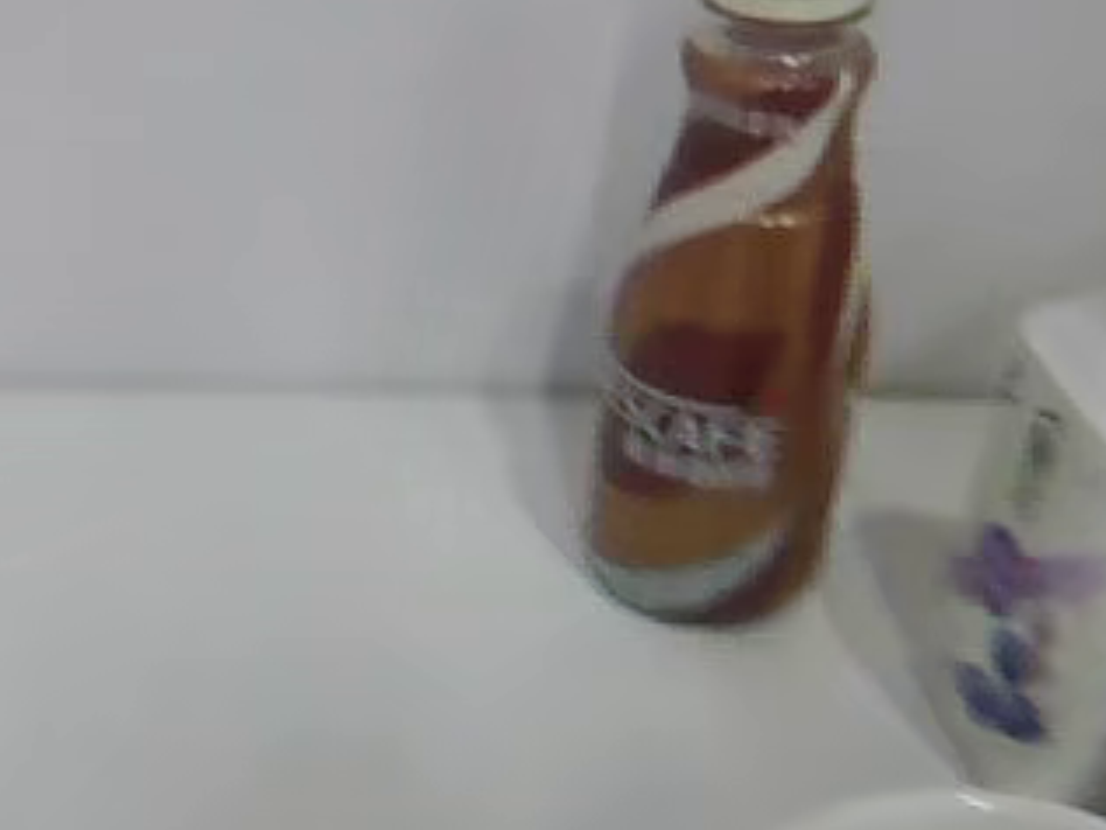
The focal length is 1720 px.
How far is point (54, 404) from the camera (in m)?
0.478
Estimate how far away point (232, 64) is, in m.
0.424
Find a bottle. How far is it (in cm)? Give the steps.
Location: (736, 327)
Edges: (640, 239), (863, 262)
Apparent size = sqrt((863 - 640)^2 + (262 - 239)^2) = 224 px
Real size ≈ 4.5 cm
Distance = focal length * real size / apparent size = 1720 * 4.5 / 224 = 34.6 cm
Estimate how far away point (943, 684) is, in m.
0.376
